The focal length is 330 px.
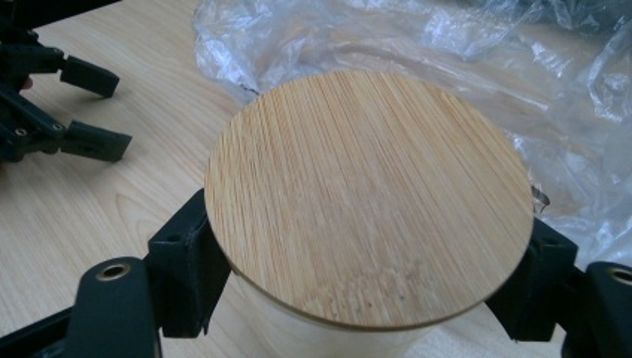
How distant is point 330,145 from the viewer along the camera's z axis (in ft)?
0.205

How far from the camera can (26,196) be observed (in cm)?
23.2

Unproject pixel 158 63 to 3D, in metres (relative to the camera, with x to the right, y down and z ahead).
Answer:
(-0.167, -0.123, 0.344)

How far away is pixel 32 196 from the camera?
0.232 meters

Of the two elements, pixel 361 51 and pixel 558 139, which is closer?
pixel 558 139

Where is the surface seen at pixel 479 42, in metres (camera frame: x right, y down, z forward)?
(0.131, -0.109, 0.258)

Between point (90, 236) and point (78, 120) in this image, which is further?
point (78, 120)

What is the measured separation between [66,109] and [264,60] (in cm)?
19.2

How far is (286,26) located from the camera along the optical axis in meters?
0.277

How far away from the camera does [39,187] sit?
0.237 m

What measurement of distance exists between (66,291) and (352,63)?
29.8 cm

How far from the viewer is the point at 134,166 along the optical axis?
0.817ft

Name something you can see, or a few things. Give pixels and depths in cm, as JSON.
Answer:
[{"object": "plastic bag", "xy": [447, 45], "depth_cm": 27.3}, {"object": "round bamboo lid", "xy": [368, 194], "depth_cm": 5.5}]

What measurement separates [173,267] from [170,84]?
0.976 feet

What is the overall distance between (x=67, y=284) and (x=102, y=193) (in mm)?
68

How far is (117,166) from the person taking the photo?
24.9 centimetres

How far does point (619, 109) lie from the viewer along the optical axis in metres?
0.164

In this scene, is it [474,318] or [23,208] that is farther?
[23,208]
